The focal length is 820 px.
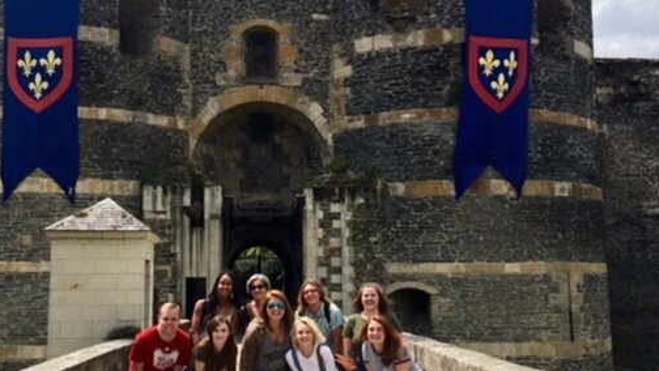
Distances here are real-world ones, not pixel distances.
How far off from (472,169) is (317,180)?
3.23 metres

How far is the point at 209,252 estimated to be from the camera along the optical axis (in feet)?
56.3

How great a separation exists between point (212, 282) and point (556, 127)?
8.08 m

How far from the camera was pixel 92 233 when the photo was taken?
10217 millimetres

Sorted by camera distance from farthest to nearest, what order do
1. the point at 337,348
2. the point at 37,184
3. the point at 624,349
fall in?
the point at 624,349 → the point at 37,184 → the point at 337,348

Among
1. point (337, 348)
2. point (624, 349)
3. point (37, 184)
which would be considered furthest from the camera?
point (624, 349)

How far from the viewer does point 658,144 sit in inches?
878

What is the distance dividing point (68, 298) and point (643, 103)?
673 inches

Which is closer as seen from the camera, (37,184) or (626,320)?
(37,184)

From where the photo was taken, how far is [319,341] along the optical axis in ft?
18.3

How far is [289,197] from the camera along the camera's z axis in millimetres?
19949

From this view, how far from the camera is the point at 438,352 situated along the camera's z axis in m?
9.08

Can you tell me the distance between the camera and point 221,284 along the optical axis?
692 centimetres

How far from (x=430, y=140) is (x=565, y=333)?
4861mm

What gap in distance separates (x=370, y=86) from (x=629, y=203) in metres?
8.55

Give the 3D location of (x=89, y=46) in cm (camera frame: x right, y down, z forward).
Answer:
(-506, -294, 1709)

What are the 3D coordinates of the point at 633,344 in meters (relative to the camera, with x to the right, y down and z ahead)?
(7.88, 4.13, 21.98)

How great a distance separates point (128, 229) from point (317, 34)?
390 inches

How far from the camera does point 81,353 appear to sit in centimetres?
830

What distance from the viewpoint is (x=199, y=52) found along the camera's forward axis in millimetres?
18691

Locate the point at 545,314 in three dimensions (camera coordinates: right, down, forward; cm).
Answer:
(444, 265, 1729)

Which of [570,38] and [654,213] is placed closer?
[570,38]
